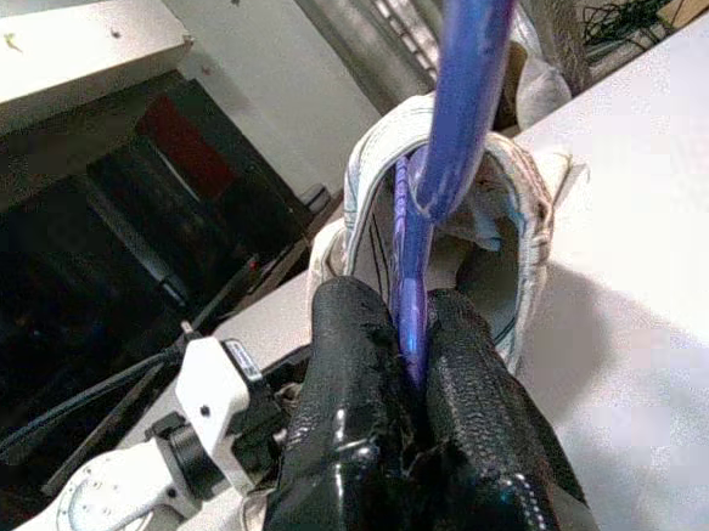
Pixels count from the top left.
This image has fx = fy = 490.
Looking at this photo, is pixel 650,400 or pixel 463,191 farther from where the picture was taken?
=> Pixel 650,400.
From where this photo was taken, how far away is the purple bar at 417,309?
=> 0.077 m.
Tell me how far into the scene pixel 489,368 sits, measured from the camera.
=> 0.067 m.
Compare the depth of pixel 489,367 and pixel 691,396; which is closer to the camera?
=> Pixel 489,367.
depth from camera for pixel 658,517
=> 0.176 m.
